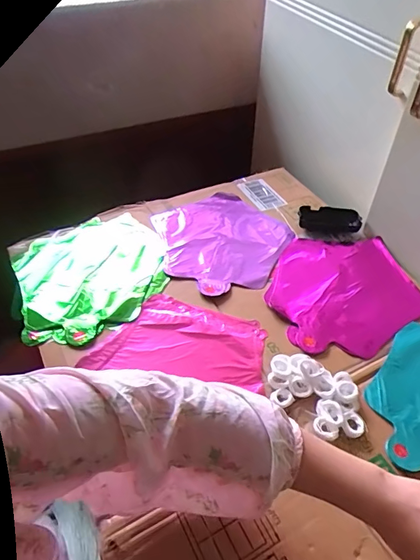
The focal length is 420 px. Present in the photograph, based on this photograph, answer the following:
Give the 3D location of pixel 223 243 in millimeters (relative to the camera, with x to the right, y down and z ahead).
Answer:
(24, -66, 753)

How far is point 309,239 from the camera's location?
77.3 cm

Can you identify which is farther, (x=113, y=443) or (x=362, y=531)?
(x=362, y=531)

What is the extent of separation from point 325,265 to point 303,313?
128 mm

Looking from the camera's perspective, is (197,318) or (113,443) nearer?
(113,443)

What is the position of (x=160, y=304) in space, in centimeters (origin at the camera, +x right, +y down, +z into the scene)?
(-7.6, 3.8, 64.6)

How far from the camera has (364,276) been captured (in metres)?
0.702

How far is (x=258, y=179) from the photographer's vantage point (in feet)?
3.022

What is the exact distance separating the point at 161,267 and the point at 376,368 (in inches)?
14.36

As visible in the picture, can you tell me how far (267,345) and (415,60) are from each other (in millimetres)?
476

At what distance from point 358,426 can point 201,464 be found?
0.237 meters

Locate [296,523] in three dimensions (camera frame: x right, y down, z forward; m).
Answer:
(0.090, 0.254, 0.437)

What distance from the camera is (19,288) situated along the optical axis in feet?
2.302

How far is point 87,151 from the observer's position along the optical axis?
121.1 centimetres

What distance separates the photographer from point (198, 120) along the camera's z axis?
1.263m

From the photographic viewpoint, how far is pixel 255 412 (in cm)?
35.7

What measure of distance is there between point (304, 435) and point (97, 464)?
0.178 m

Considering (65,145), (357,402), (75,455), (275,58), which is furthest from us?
(65,145)

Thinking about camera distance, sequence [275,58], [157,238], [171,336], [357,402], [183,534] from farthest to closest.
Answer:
[275,58] > [157,238] > [171,336] > [357,402] > [183,534]

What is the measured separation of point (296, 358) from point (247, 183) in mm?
481

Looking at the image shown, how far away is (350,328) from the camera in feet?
2.032

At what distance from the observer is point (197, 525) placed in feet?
1.438

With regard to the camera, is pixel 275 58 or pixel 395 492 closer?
pixel 395 492
